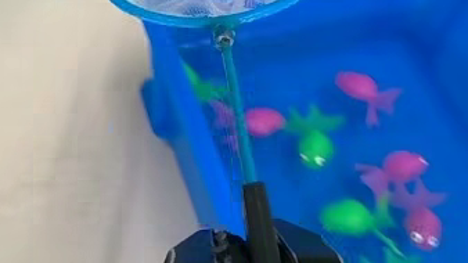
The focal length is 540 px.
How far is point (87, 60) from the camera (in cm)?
34.2
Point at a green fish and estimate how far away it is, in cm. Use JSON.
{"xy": [313, 126], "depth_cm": 29.7}
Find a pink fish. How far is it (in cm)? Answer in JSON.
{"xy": [356, 85], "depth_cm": 29.9}
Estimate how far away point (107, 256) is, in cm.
27.7
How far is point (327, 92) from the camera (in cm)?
31.1
